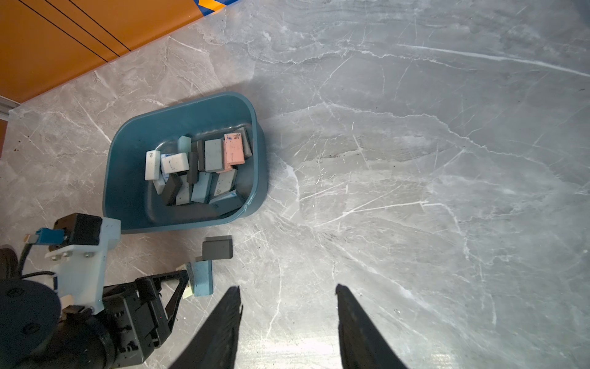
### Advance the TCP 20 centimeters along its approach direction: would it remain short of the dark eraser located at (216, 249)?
No

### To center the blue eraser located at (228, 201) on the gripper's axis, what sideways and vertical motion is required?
Left 8.8 centimeters, down 7.0 centimeters

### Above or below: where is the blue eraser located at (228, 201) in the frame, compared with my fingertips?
Above

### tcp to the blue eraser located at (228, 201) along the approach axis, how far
Roughly 18.9 centimeters

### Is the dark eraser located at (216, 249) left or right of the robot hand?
Left

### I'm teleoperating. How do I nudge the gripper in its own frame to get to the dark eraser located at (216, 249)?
Left 10.7 centimeters, down 12.9 centimeters, forward 16.3 centimeters

